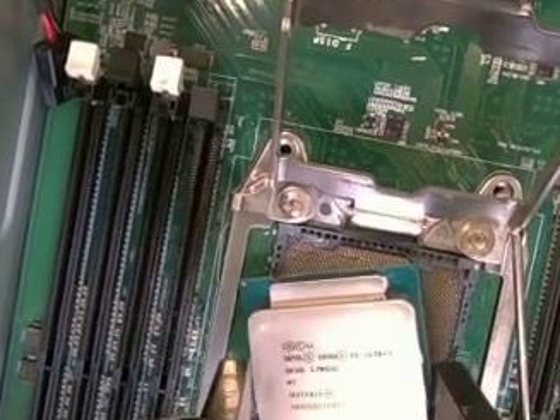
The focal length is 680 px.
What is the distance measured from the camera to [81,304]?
177mm

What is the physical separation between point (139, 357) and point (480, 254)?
90mm

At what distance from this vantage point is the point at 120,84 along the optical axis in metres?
0.157

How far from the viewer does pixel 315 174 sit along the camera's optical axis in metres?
0.166

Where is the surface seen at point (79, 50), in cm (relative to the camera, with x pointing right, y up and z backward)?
(-4.6, 3.7, -15.3)

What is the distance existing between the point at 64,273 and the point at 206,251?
0.121 ft

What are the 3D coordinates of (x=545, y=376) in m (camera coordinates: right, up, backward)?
(0.067, -0.042, -0.171)

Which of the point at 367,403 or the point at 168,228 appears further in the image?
the point at 168,228

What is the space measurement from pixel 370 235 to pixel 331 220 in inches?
0.42

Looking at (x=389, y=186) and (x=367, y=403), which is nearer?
(x=367, y=403)

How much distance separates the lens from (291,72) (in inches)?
6.68

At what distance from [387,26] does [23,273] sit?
11.7 centimetres

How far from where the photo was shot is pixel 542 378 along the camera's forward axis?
6.74 inches

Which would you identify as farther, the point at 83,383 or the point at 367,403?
the point at 83,383

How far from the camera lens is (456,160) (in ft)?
0.555

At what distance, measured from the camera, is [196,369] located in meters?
0.178

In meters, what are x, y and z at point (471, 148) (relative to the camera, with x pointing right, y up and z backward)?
(0.048, 0.016, -0.169)

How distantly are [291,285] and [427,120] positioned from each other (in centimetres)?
5.3

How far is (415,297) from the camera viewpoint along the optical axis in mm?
158

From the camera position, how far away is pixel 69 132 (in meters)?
0.173
